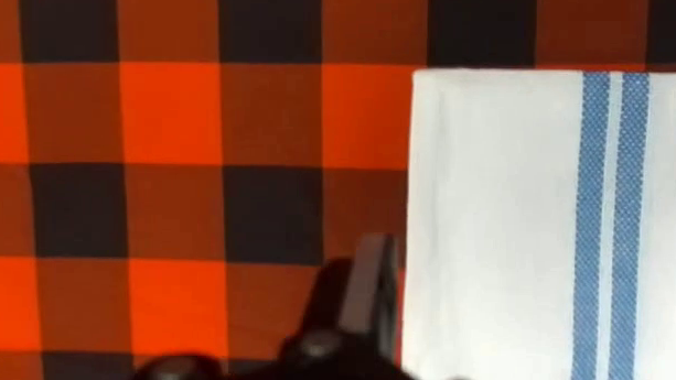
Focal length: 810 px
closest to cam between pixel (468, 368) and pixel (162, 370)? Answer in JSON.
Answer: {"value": "pixel (162, 370)"}
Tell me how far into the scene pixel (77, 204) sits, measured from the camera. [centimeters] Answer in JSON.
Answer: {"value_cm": 35.7}
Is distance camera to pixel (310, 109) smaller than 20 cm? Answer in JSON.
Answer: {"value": false}
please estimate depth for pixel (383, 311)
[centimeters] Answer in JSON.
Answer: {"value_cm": 13.1}
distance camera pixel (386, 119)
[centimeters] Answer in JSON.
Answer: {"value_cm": 31.5}
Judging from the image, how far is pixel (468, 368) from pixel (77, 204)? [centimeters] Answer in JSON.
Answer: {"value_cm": 17.5}
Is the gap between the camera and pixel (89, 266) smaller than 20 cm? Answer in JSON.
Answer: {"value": false}
